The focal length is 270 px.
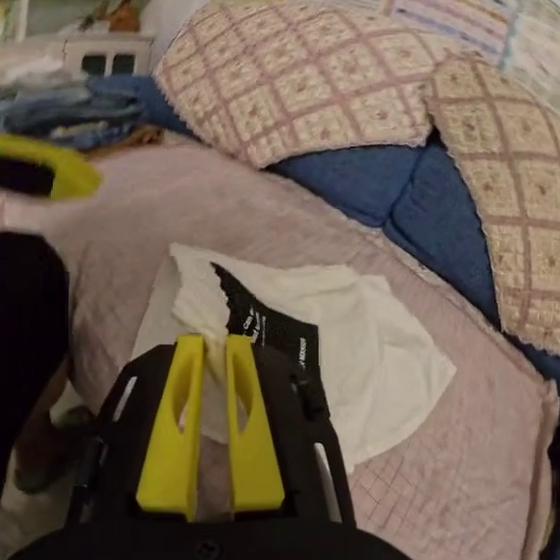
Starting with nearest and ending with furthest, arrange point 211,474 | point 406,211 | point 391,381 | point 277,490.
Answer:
1. point 277,490
2. point 211,474
3. point 391,381
4. point 406,211

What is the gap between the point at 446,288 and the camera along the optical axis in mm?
638

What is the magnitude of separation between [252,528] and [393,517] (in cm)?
28.9

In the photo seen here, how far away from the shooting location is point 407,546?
0.611 ft

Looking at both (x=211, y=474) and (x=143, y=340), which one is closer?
(x=211, y=474)

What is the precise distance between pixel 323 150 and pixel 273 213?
25.8 cm

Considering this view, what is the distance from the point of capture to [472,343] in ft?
1.653

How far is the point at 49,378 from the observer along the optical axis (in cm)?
25.9

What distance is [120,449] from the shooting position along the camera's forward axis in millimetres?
55

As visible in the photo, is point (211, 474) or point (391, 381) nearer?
point (211, 474)

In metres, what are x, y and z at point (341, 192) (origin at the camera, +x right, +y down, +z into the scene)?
(0.167, -0.237, 0.732)

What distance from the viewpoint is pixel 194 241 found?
0.440 m

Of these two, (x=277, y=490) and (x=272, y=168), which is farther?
(x=272, y=168)

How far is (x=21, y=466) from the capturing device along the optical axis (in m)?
0.353

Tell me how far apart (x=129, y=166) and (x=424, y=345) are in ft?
2.446

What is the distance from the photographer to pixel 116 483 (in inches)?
1.80

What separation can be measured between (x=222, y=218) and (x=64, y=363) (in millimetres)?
374

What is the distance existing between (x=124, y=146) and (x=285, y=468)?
0.915m

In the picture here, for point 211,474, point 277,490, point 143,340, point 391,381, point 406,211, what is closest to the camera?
point 277,490

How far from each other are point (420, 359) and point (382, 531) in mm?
247

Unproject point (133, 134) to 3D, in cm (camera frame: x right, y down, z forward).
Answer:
(-43.1, -48.6, 74.4)

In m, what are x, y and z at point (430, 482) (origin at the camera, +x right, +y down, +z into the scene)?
(0.199, 0.228, 0.251)

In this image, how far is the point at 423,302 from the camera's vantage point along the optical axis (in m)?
0.539
